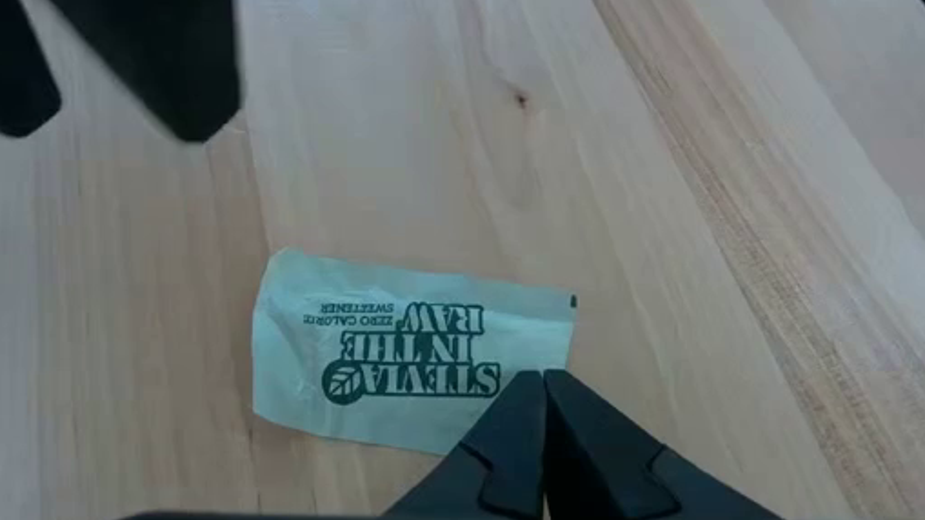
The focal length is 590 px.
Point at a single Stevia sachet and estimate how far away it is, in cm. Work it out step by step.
Location: (400, 350)
Edges: (394, 445), (421, 273)
Size in pixels = √((421 - 394)² + (445 - 273)²) = 174 px
Real size ≈ 3.4 cm
Depth = focal length × real size / size in pixels = 590 × 3.4 / 174 = 11.5 cm
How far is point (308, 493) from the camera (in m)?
0.10
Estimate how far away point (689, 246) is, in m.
0.13
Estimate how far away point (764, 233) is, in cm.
13.0
